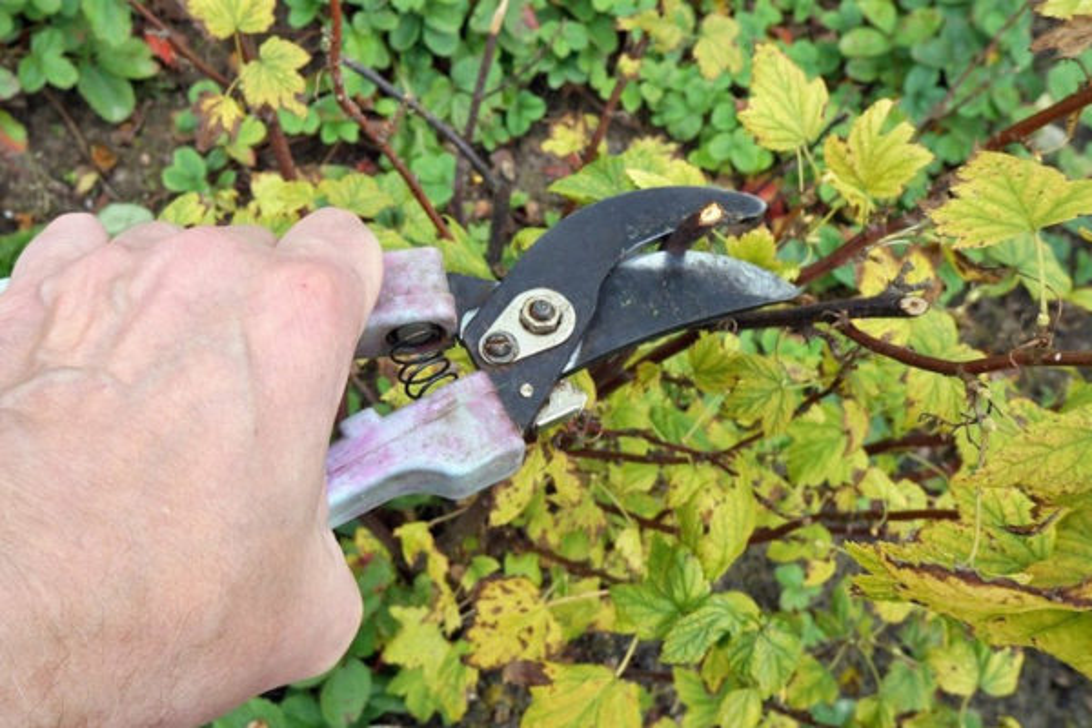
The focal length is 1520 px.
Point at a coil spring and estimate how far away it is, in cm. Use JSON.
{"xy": [421, 357], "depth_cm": 36.9}
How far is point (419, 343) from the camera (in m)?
0.363
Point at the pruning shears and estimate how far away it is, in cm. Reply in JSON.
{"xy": [534, 337], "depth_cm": 35.9}
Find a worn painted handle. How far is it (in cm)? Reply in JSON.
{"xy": [423, 450], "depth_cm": 34.1}
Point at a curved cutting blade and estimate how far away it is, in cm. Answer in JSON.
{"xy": [586, 275], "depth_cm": 36.4}
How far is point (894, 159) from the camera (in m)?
0.364
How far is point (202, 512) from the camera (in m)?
0.302
